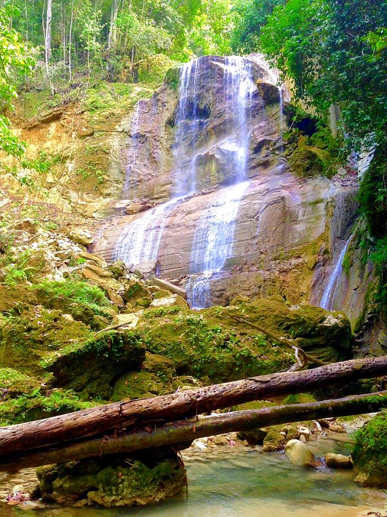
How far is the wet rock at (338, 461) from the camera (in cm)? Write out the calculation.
Opposite edges: (324, 460), (352, 462)
Actual size ~ 33.0 cm
Apparent size = sqrt((352 - 324)**2 + (462 - 460)**2) = 28 px
Focal length ~ 400 px
Depth = focal length * actual size / apparent size = 400 * 33.0 / 28 = 471.4 cm
